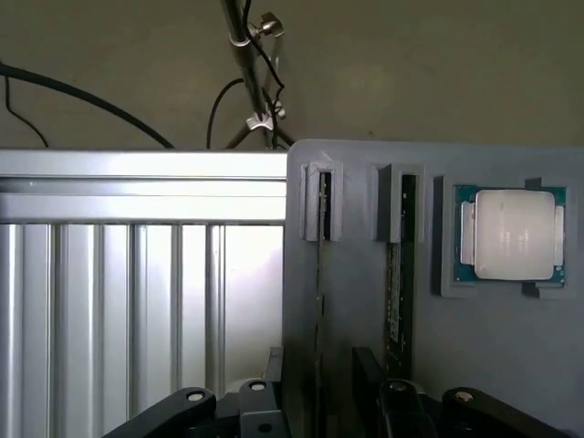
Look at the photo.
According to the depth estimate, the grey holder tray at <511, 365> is 0.180 meters from the camera.
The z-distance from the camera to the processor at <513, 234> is 0.165 meters.
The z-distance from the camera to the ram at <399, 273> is 0.164 meters.
